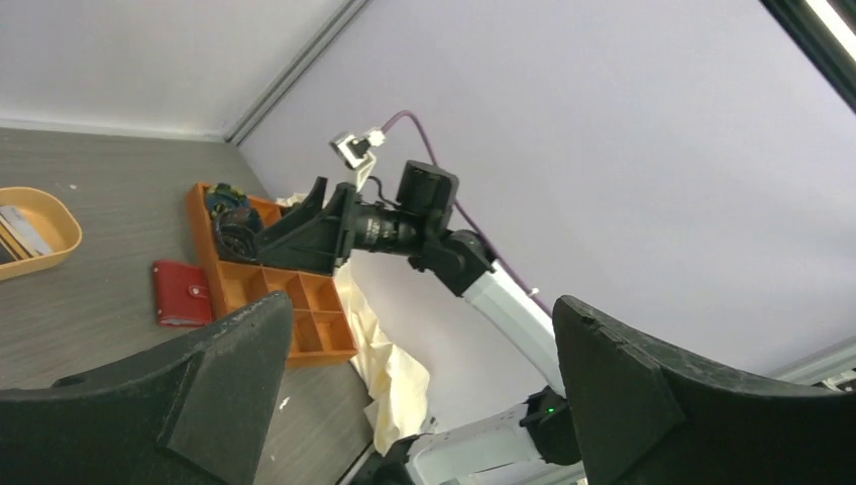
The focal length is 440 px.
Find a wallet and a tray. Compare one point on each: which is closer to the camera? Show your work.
Wallet: pixel (183, 298), depth ≈ 65.2 cm
Tray: pixel (241, 283), depth ≈ 77.6 cm
Comparison: 65.2 < 77.6
Closer to the camera: wallet
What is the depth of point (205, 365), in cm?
9.0
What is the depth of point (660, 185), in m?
0.76
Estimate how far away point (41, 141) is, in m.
0.64
